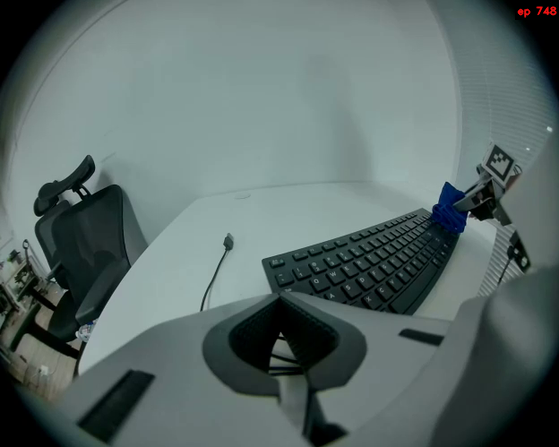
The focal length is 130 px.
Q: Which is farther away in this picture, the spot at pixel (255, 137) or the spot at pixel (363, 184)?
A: spot at pixel (363, 184)
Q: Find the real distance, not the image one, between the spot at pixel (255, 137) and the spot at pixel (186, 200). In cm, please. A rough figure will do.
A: 38
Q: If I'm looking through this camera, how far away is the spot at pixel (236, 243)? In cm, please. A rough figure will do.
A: 23
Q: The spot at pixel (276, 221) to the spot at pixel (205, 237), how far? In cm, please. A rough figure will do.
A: 15
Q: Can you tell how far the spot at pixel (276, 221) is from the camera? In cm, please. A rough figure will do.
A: 28
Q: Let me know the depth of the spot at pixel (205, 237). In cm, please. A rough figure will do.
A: 25
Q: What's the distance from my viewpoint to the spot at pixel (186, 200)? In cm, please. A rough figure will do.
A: 51
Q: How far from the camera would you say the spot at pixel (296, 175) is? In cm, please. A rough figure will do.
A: 55
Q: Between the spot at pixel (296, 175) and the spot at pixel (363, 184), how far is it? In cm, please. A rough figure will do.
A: 31
